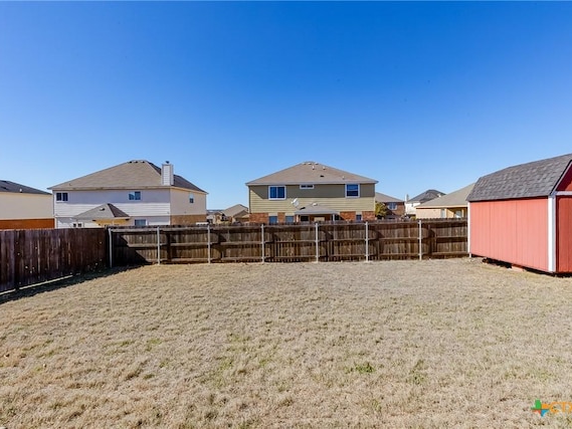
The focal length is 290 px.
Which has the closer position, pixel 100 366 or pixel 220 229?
pixel 100 366

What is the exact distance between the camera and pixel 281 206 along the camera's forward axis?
69.0ft

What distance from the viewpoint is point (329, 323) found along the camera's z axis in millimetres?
4891

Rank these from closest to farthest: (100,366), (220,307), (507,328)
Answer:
1. (100,366)
2. (507,328)
3. (220,307)

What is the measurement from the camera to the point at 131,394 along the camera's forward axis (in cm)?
292

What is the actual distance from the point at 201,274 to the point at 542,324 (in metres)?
8.71

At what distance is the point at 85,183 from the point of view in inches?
902

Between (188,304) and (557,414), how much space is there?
19.1 ft

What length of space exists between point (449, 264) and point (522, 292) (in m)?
4.09

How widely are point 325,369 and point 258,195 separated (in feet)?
59.9

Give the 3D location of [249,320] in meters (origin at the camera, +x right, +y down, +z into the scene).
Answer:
(-0.63, 1.87, 5.09)

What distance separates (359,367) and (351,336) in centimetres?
95

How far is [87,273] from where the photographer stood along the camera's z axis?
1052cm

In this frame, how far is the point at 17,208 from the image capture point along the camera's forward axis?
27807 millimetres

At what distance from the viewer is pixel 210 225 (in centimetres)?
1248

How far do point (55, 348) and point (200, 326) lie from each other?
1.92m

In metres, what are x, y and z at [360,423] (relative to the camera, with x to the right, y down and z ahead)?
(0.62, 1.74, 2.39)

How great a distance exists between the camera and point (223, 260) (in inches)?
478

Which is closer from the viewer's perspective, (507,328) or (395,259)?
(507,328)

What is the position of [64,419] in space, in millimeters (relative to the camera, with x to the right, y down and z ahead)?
(-1905, 1772, 2566)

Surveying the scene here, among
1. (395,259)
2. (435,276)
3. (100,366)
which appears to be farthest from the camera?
(395,259)

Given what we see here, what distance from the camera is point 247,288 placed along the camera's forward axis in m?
7.61

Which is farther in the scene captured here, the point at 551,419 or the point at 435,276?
the point at 435,276
